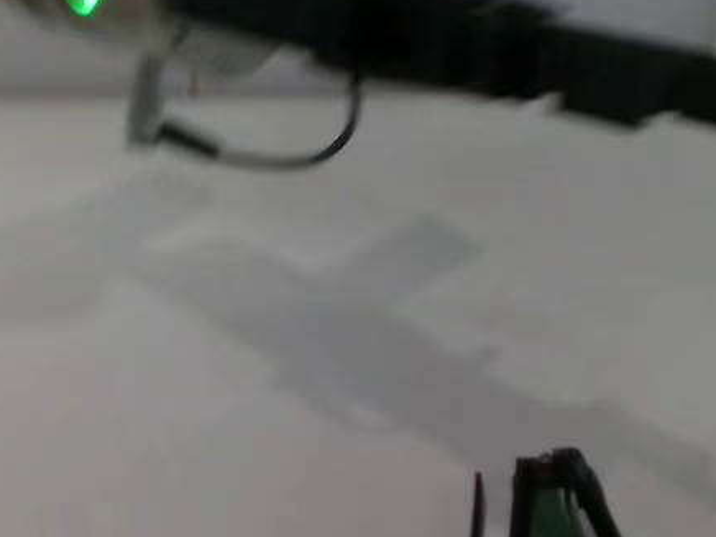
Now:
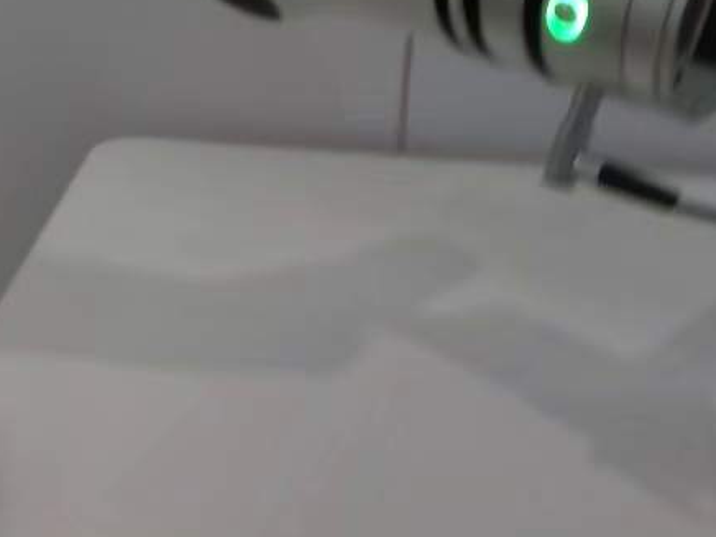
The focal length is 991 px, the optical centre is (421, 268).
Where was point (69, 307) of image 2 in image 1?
out of view
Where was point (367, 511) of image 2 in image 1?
[137, 451]
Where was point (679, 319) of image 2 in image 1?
[454, 244]
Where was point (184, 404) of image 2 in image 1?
out of view
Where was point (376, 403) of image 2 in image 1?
[156, 348]
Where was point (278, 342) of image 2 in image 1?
[62, 296]
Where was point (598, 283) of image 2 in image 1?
[384, 215]
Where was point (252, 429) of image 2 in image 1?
[30, 384]
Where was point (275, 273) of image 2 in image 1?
[64, 227]
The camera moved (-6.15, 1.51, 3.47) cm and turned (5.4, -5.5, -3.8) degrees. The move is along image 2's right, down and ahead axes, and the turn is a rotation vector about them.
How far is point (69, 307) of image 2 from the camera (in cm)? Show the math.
Match in image 1: out of view, so can't triangulate
Depth ~ 46.1 cm
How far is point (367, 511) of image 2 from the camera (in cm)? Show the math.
Match in image 1: (137, 451)
Lens distortion: small
With the camera's turn undone = (137, 451) rotated by (-5.4, 5.5, 3.8) degrees = (218, 528)
Shift in x = 218 - 367 = -149 px
Pixels from centre = 218 - 421 = -203 px
Depth = (focal length * move right - pixels from centre * move ahead) / shift = (991 * (-6.15) - (-203) * 3.47) / (-149) = (-6094.65 - (-704.41)) / (-149) = -5390.24 / (-149) = 36.2 cm
